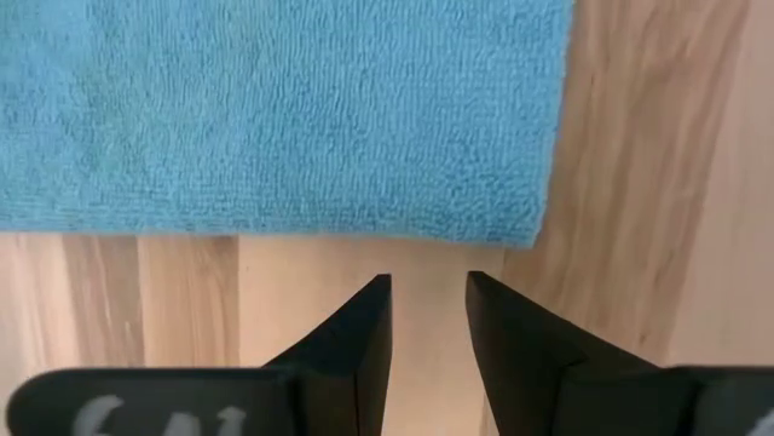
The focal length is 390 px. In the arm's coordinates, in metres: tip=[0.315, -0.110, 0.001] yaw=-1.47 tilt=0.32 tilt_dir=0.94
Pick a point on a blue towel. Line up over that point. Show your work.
Blue towel: at (208, 116)
Spot straight below the gripper: (430, 282)
Gap right in the picture ≈ -0.061 m
Gap up in the picture ≈ 0.048 m
Picture right, in the arm's axes = (cos(yaw), sin(yaw)) = (cos(-1.47), sin(-1.47)) = (0.101, -0.995)
Picture up, in the arm's axes = (-sin(yaw), cos(yaw)) = (0.995, 0.101)
Move = gap right * picture right + gap up * picture up = -0.061 * (0.101, -0.995) + 0.048 * (0.995, 0.101) = (0.042, 0.066) m
Target = tip + move = (0.315, -0.110) + (0.042, 0.066) = (0.357, -0.044) m
Distance to move = sqrt(0.042^2 + 0.066^2) = 0.078 m
Lined up before the move (within 0.02 m)? 0.078 >= 0.02, so no
